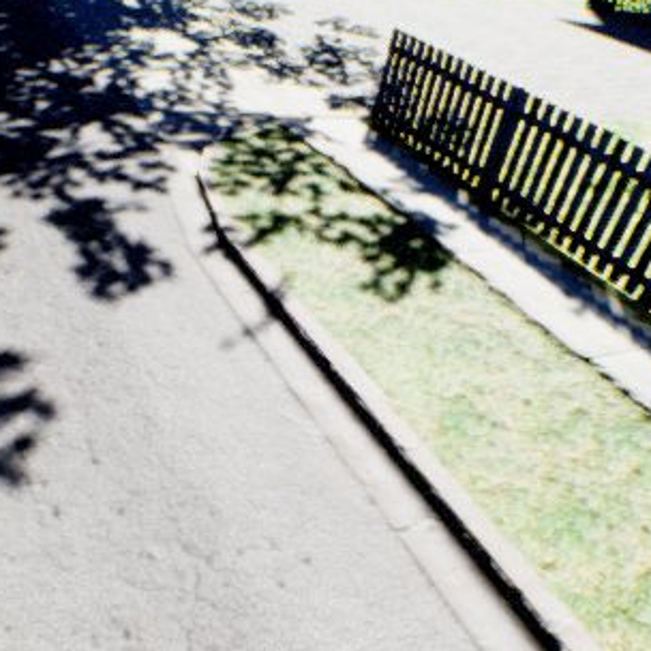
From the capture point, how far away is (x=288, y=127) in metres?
9.25

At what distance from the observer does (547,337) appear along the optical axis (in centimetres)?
601

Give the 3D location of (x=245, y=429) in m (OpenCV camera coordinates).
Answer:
(-0.54, 0.70, 4.45)

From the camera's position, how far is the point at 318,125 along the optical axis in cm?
956

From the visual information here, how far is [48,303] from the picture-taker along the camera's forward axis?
5.16 m

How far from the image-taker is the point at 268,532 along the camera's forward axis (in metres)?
3.79

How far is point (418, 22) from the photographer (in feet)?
58.3

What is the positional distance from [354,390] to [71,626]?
2475 millimetres

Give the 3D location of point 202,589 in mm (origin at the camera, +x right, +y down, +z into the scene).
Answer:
(-640, 1368, 3381)

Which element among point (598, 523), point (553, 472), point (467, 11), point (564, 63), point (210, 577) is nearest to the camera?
point (210, 577)

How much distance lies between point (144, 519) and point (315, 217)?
416 cm

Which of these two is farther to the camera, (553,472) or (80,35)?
(80,35)

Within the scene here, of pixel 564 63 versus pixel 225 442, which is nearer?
pixel 225 442

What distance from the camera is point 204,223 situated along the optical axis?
22.1ft

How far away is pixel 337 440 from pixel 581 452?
168 centimetres

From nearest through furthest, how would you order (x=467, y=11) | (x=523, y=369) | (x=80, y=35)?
(x=523, y=369) → (x=80, y=35) → (x=467, y=11)

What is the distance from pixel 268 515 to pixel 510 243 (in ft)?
15.4

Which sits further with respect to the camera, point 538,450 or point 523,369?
point 523,369

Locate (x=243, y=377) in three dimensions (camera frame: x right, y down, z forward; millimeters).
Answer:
(-610, 393, 4898)

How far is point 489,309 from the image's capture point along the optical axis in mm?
6215

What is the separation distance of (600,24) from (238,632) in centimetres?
2385

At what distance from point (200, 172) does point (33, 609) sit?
534cm

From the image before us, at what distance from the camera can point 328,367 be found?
16.8ft
